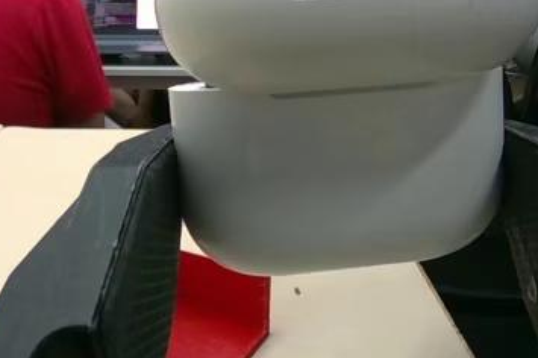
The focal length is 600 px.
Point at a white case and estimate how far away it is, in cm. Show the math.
Location: (335, 111)
Edge pixels: (169, 106), (501, 87)
Size in the image = √((501 − 169)² + (106 − 87)²) = 333 px
Actual size ≈ 4.9 cm
Depth = focal length × actual size ÷ size in the image = 600 × 4.9 ÷ 333 = 8.8 cm
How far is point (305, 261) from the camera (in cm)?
9.0
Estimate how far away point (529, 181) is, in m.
0.084
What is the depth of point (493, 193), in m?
0.090
